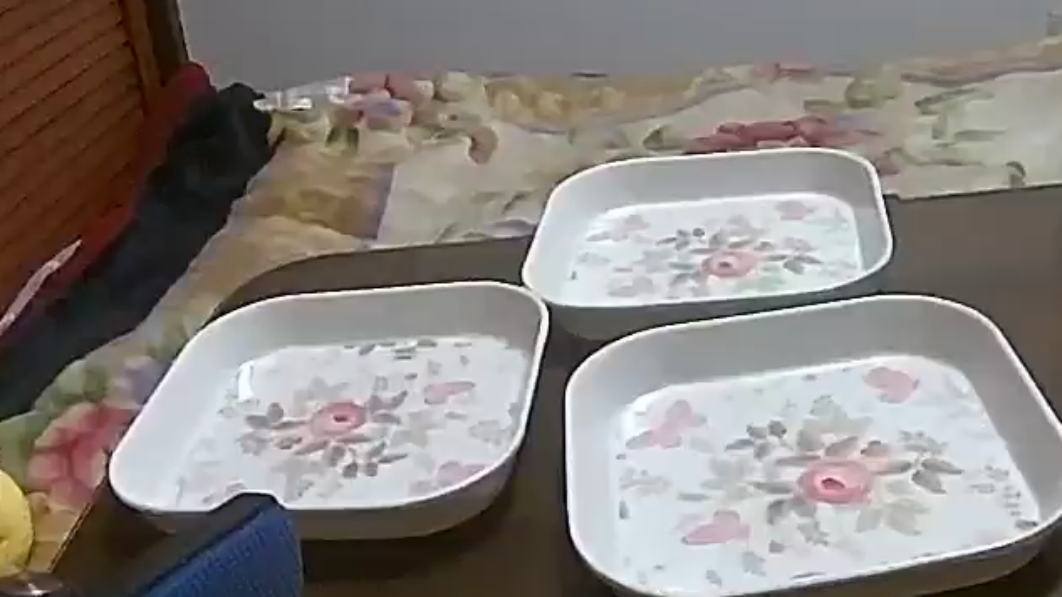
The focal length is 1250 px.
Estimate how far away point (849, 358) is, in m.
0.427
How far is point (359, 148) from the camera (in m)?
1.347
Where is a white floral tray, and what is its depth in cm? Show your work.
Pixel: (769, 465)
Endpoints: (568, 497), (1059, 421)
Size in the image = sqrt((1059 - 568)^2 + (497 - 421)^2) = 497 px
Real size ≈ 14.6 cm
Depth = focal length * real size / size in the image = 1250 * 14.6 / 497 = 36.7 cm
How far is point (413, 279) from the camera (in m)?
0.534
